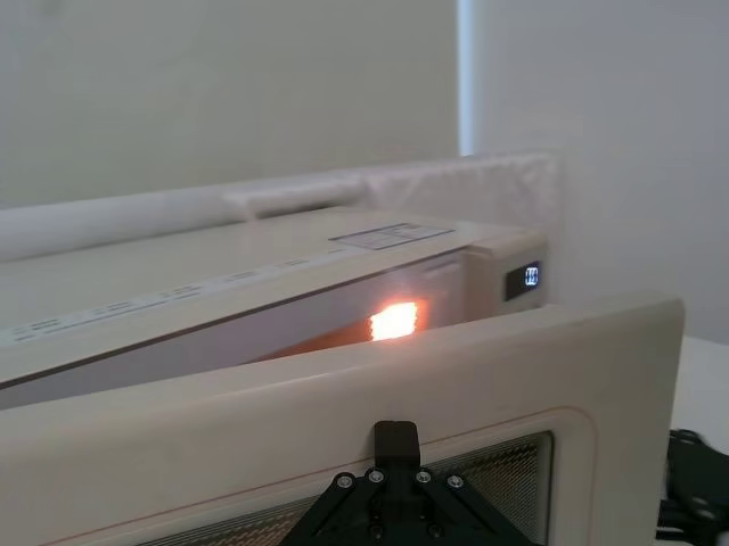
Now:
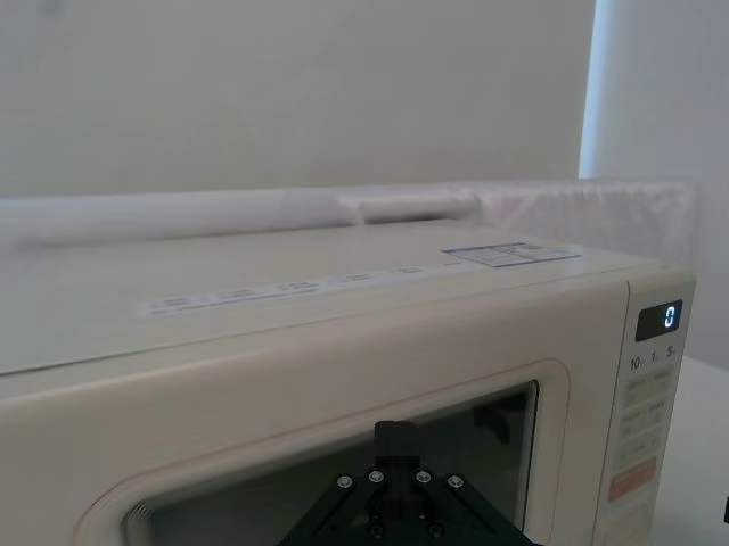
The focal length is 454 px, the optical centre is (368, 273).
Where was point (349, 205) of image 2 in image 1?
[236, 201]
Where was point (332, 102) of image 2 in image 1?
[209, 97]
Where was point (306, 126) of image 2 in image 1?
[184, 124]
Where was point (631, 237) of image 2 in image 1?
[510, 206]
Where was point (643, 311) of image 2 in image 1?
[506, 274]
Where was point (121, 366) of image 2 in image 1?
out of view
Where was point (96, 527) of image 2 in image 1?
out of view
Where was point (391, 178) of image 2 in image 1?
[280, 169]
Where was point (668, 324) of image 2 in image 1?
[528, 283]
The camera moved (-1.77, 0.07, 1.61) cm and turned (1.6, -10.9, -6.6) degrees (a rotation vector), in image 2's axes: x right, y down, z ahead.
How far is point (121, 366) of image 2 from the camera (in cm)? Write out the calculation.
Same point in image 1: out of view, so can't triangulate
Depth ~ 16.4 cm
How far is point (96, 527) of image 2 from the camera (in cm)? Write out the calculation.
Same point in image 1: out of view, so can't triangulate
Depth ~ 16.2 cm
